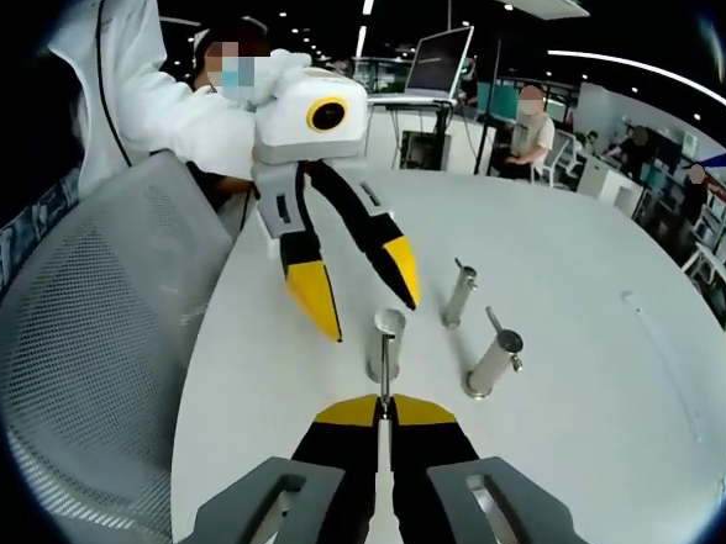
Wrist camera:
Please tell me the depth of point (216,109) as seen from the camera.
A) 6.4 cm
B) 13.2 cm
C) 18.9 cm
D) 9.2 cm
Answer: C
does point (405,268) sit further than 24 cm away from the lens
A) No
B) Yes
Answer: A
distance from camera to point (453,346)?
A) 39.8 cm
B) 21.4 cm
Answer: B
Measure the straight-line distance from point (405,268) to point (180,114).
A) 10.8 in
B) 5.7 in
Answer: A
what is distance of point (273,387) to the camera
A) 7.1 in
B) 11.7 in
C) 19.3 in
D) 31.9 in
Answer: A
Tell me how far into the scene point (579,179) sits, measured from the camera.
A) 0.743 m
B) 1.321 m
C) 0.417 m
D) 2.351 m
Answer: D
